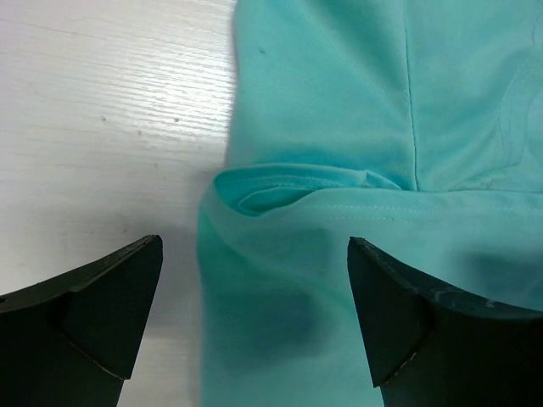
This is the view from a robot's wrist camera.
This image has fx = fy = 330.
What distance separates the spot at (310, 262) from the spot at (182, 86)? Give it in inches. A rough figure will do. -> 5in
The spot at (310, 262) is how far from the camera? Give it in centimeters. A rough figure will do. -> 19cm
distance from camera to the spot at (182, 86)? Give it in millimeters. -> 177mm
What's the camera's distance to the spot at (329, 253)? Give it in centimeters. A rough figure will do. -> 19cm
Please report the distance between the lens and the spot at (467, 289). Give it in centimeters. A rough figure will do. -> 22cm
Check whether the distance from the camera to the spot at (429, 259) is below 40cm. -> Yep
